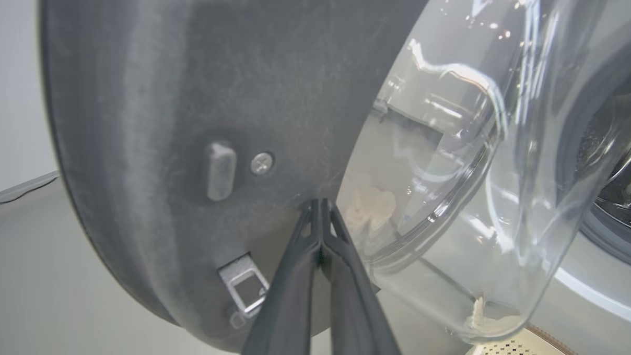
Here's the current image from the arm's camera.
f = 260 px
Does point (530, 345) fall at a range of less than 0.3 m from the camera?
No
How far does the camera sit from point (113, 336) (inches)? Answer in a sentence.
Measured from the camera, point (113, 336) is 18.2 in away.
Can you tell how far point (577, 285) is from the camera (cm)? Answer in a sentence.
Point (577, 285) is at a depth of 38.5 cm.
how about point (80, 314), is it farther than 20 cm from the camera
Yes
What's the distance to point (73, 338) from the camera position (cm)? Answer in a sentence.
Point (73, 338) is at a depth of 44.5 cm.
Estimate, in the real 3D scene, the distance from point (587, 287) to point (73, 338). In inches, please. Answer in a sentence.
The distance from point (587, 287) to point (73, 338) is 33.6 in.
